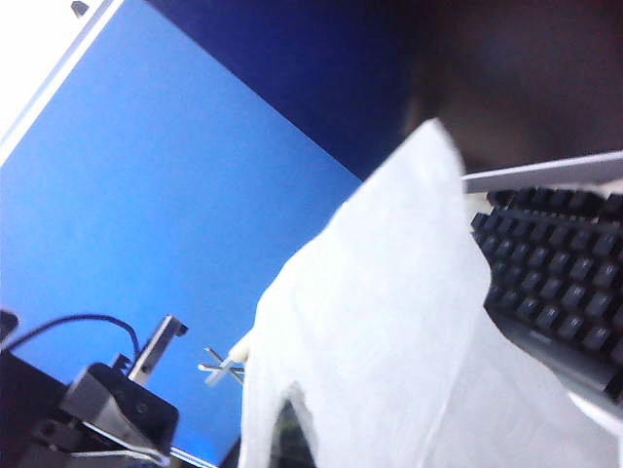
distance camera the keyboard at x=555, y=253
0.320 m
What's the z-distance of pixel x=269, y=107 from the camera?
0.550 m
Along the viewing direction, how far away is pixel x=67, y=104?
0.493 m
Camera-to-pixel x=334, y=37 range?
0.226 m
